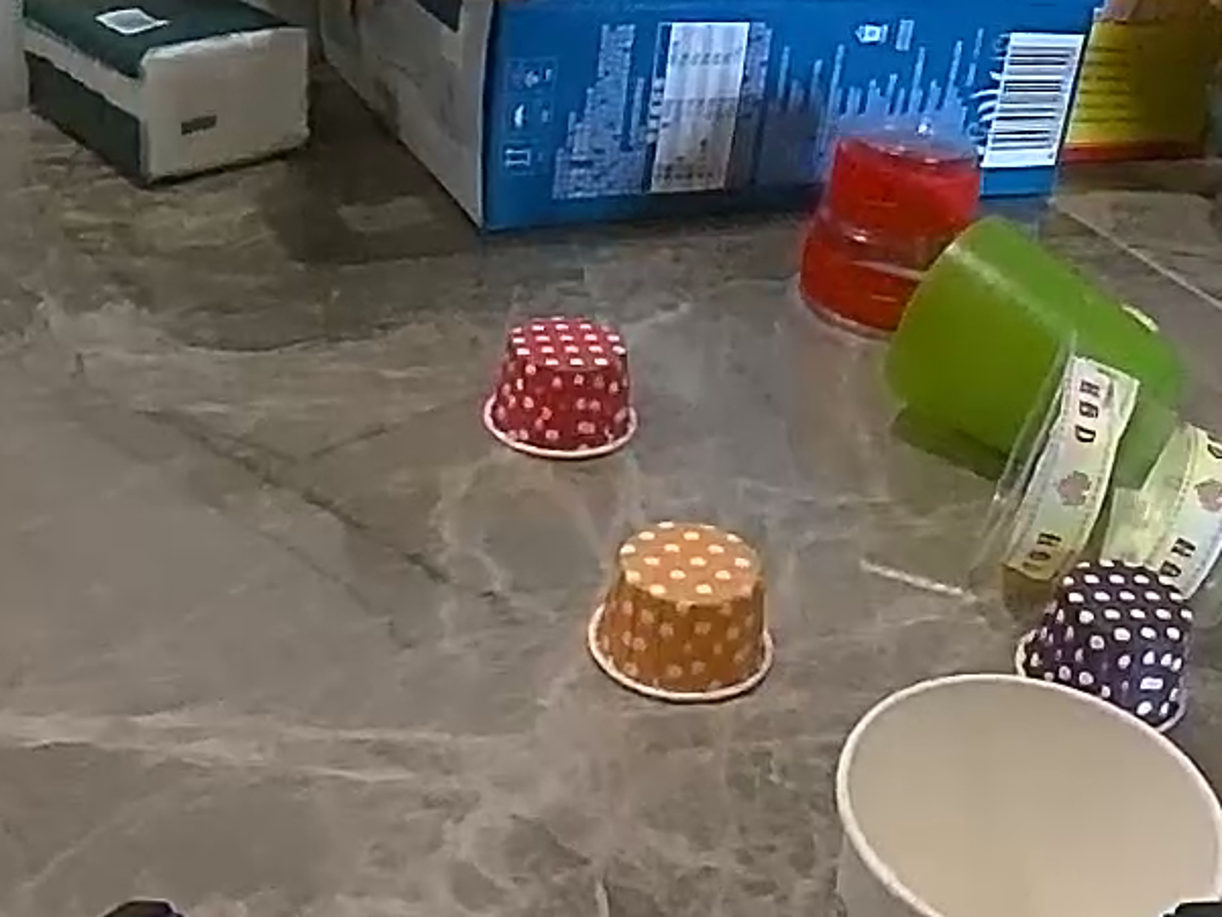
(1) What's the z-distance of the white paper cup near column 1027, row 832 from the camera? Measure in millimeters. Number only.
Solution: 285
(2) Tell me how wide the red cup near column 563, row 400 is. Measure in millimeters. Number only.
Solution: 43
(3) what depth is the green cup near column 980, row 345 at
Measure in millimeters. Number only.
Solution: 480
